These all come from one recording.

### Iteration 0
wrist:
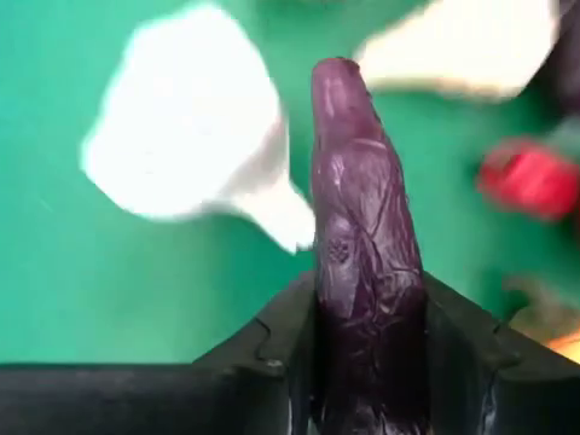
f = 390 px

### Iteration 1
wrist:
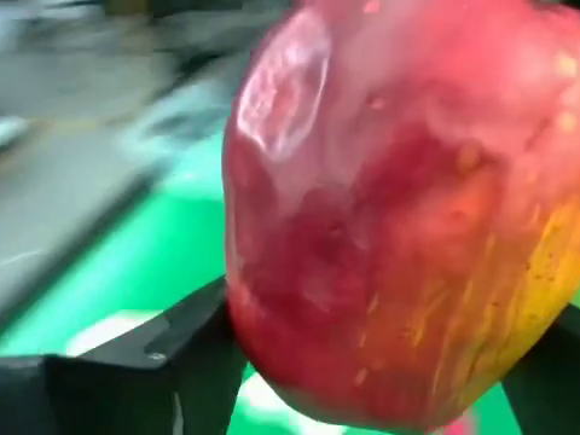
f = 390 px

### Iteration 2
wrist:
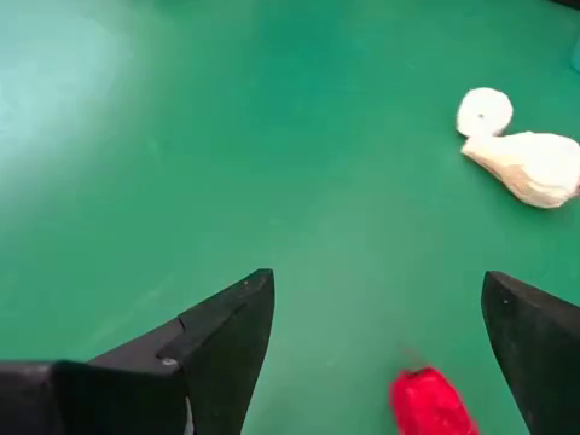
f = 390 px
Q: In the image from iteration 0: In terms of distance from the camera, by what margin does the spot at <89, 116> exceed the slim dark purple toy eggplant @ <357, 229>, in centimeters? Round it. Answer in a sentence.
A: Seen from the camera, the spot at <89, 116> lies further off than the slim dark purple toy eggplant @ <357, 229> by about 6 cm.
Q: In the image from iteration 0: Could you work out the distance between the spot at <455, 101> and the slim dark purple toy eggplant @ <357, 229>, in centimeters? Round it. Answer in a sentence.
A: The estimated distance from the slim dark purple toy eggplant @ <357, 229> to the spot at <455, 101> is 10 cm.
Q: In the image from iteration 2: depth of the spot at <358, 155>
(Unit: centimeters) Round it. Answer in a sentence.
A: Judging by eye, the spot at <358, 155> is 24 cm from the camera.
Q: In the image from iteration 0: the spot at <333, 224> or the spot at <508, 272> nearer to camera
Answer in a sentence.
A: Between the spot at <333, 224> and the spot at <508, 272>, the one closer to the camera is the spot at <333, 224>.
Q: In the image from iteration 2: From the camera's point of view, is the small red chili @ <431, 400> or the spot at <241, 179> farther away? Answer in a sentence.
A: Of the spot at <241, 179> and the small red chili @ <431, 400>, the one sitting further away is the spot at <241, 179>.
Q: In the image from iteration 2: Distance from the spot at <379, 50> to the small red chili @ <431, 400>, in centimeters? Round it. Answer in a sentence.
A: The distance from the small red chili @ <431, 400> to the spot at <379, 50> is 27 cm.
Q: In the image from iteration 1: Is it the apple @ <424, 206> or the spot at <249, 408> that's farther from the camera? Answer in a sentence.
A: Of the apple @ <424, 206> and the spot at <249, 408>, the camera is farther from the spot at <249, 408>.
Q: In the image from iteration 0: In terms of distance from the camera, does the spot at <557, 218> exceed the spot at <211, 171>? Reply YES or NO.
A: YES.
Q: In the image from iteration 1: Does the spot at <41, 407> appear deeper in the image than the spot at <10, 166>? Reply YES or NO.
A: NO.
